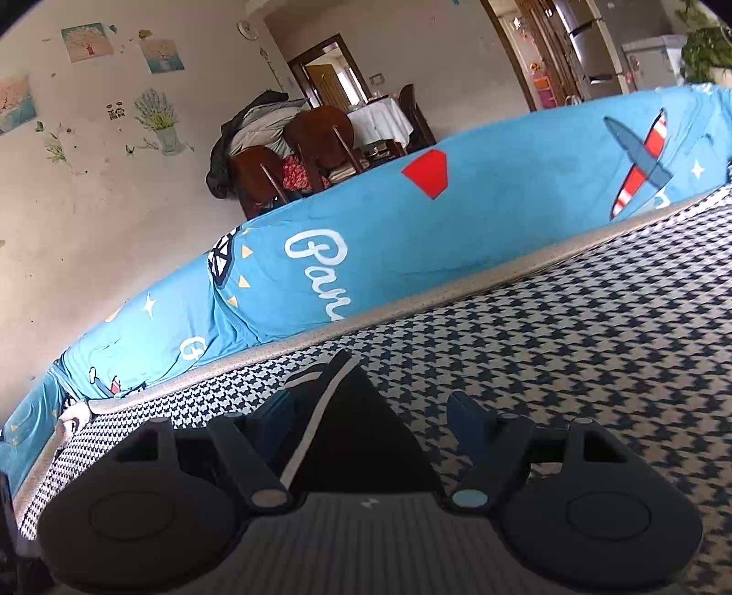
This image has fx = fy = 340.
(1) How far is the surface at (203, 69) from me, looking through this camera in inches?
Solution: 67.1 inches
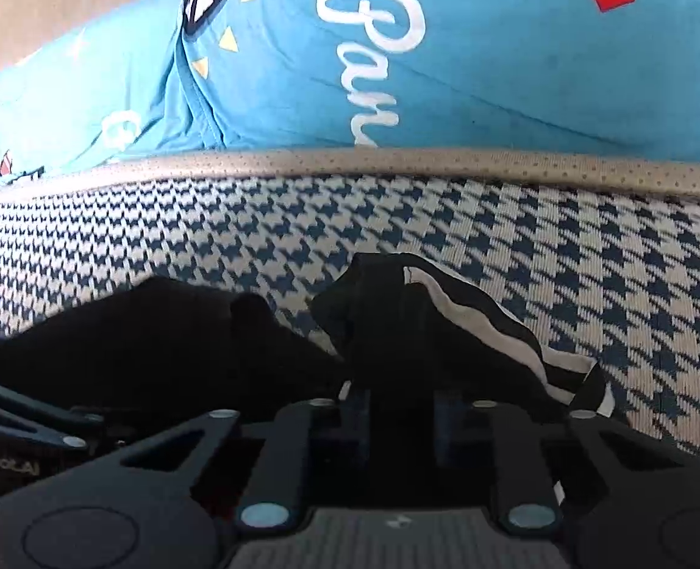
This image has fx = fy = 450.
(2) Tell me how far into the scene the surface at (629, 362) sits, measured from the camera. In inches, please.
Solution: 6.8 inches
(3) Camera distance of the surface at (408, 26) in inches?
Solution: 11.4 inches
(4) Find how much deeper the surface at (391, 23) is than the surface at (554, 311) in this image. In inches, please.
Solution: 3.6 inches
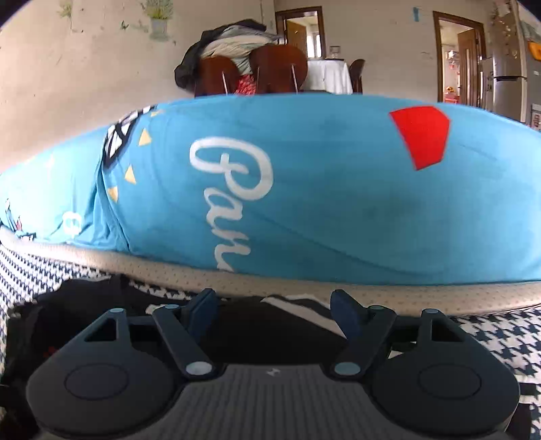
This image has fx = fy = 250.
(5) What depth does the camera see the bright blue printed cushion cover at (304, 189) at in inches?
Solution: 8.4 inches
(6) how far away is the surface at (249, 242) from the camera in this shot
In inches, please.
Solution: 9.5 inches
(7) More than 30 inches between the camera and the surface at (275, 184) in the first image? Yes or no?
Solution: yes
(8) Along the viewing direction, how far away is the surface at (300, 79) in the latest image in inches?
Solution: 49.5 inches
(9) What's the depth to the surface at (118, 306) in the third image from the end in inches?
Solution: 46.0 inches
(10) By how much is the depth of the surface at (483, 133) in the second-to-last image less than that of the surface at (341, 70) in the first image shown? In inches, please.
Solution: 124.5 inches
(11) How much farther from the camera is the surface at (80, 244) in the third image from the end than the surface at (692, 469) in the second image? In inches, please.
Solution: 38.1 inches
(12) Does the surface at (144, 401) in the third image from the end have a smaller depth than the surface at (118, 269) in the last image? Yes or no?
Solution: no
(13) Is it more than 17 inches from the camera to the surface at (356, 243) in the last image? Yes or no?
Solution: no
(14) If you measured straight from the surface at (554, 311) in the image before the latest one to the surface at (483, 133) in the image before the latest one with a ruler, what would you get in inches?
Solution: 6.3 inches
